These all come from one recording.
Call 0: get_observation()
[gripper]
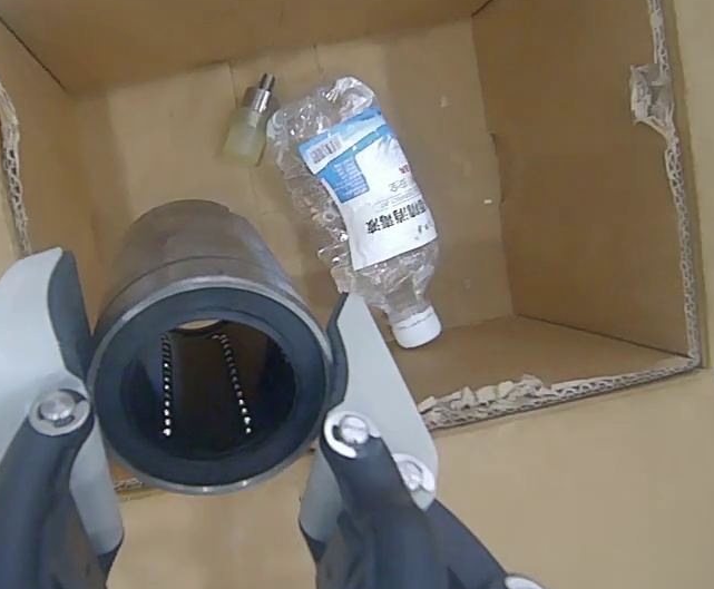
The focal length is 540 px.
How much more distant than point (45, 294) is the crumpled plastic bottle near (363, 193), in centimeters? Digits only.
24.4
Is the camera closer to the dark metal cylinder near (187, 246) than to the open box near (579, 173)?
Yes
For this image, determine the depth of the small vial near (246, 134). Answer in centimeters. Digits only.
35.1
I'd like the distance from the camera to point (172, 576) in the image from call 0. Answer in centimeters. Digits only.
21.1
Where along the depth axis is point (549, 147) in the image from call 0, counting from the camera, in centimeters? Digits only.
36.1
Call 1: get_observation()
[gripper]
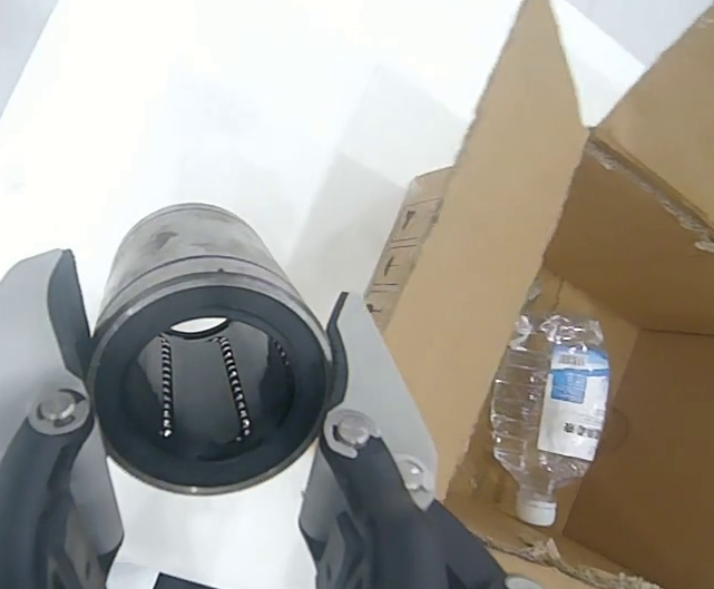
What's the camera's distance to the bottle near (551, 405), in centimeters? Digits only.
48.2
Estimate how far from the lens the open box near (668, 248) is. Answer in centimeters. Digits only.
42.1
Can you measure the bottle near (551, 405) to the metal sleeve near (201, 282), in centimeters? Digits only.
44.1
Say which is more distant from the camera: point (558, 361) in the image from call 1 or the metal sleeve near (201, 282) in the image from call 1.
point (558, 361) in the image from call 1
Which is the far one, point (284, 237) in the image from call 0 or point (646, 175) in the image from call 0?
point (284, 237) in the image from call 0
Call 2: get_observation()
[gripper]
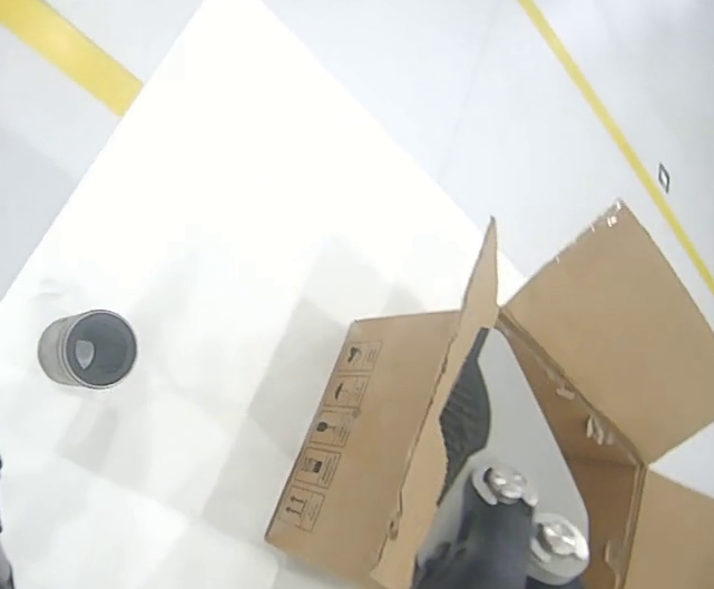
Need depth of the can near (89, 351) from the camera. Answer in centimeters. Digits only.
31.1
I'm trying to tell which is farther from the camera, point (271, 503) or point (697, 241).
point (697, 241)
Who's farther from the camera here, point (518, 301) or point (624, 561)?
point (624, 561)
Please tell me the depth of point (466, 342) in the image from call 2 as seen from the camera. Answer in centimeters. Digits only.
34.3
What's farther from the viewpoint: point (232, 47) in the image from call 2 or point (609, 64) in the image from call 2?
point (609, 64) in the image from call 2
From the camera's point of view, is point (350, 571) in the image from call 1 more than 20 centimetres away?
No
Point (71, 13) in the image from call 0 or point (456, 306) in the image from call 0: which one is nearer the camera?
point (71, 13) in the image from call 0
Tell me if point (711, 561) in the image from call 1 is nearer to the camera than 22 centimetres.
No
